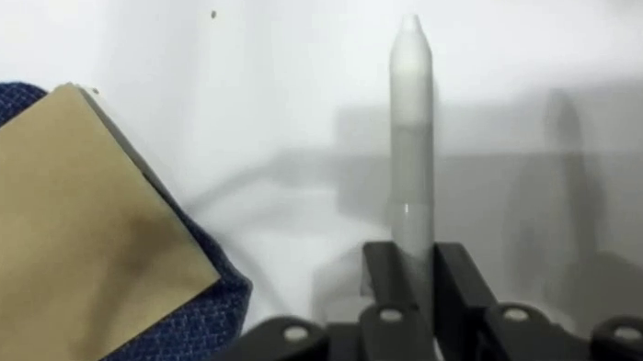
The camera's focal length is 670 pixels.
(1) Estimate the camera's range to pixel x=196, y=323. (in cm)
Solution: 29.9 centimeters.
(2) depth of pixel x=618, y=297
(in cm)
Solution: 27.2 centimeters.
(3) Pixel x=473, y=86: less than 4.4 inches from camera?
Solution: No.
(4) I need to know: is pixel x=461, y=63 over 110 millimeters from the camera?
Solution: Yes.
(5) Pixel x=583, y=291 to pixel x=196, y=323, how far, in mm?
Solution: 165 millimeters.
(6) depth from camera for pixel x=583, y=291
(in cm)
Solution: 27.4 centimeters.
